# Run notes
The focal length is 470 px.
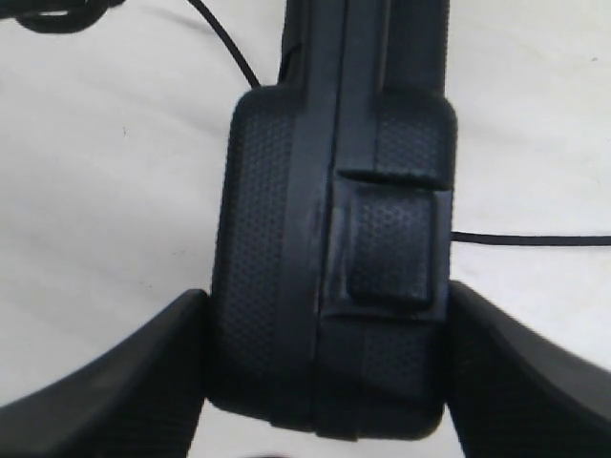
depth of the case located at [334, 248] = 105 millimeters.
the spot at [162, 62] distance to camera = 354 millimeters.
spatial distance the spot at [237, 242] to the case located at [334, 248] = 23 millimeters.
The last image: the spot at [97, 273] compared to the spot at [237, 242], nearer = The spot at [237, 242].
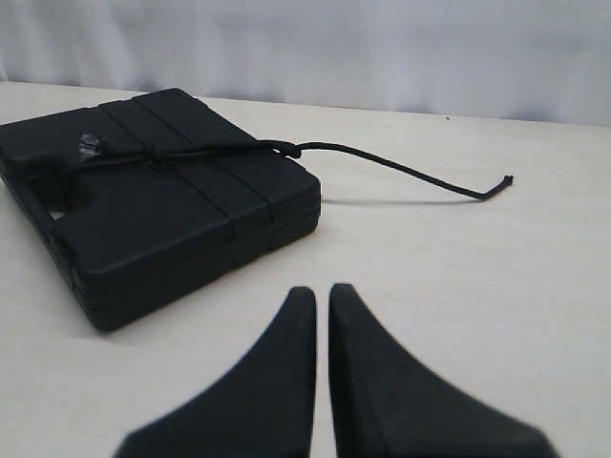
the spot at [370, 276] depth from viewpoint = 403 millimeters.
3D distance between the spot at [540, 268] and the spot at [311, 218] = 209 millimeters.
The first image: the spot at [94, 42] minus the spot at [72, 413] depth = 293 millimeters.
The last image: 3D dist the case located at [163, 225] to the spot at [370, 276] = 176 millimeters.
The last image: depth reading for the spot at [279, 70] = 696 millimeters.
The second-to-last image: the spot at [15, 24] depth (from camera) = 369 millimeters.
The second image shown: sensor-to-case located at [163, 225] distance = 354 millimeters.
